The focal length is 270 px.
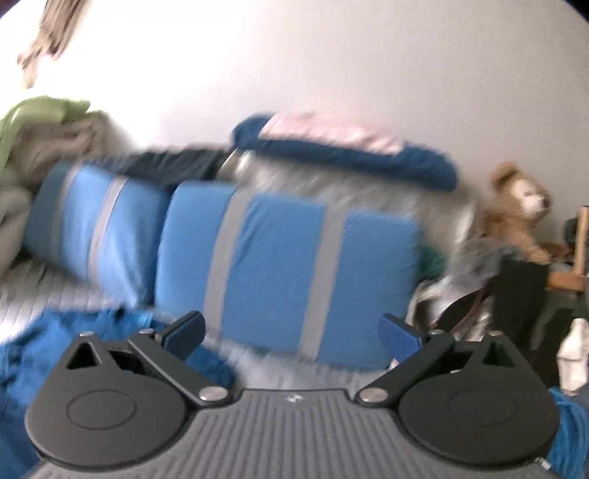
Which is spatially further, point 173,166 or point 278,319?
point 173,166

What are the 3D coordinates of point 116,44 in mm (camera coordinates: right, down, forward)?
(-817, -947, 804)

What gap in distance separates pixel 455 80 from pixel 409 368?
0.94m

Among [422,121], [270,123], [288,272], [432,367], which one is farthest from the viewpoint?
[422,121]

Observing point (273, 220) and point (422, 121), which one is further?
point (422, 121)

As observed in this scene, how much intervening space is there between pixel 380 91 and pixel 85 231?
3.102ft

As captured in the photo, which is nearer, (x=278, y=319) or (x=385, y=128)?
(x=278, y=319)

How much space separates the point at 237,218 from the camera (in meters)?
0.56

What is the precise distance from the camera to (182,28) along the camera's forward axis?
74.8cm

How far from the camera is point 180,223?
588 mm

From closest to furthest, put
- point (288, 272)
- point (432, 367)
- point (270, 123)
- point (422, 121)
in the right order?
point (432, 367) < point (288, 272) < point (270, 123) < point (422, 121)

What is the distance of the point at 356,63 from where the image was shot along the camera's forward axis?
690mm

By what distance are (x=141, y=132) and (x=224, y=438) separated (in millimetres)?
1150

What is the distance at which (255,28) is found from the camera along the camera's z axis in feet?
2.33

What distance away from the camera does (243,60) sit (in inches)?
29.69

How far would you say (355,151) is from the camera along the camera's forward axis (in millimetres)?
546

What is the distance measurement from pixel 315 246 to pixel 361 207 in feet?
0.58

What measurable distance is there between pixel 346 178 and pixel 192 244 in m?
0.38

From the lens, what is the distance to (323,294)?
1.717 feet

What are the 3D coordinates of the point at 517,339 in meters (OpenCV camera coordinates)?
(0.386, 0.155, 0.330)

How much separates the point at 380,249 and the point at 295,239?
0.17m

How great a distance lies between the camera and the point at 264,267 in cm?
54.3

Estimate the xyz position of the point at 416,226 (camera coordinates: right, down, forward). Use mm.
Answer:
(258, -45, 526)
